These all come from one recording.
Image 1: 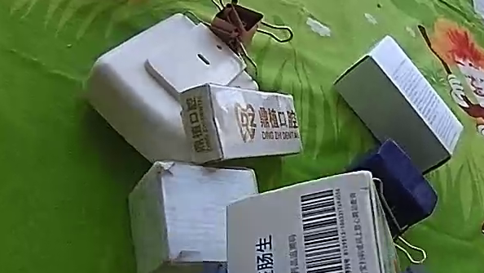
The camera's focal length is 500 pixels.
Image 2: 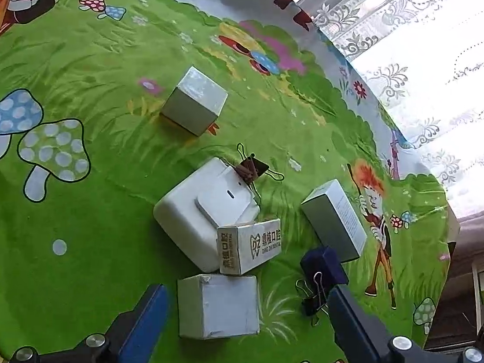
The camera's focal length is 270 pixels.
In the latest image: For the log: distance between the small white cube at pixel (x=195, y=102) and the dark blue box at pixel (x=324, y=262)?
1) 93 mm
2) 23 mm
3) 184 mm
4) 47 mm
3
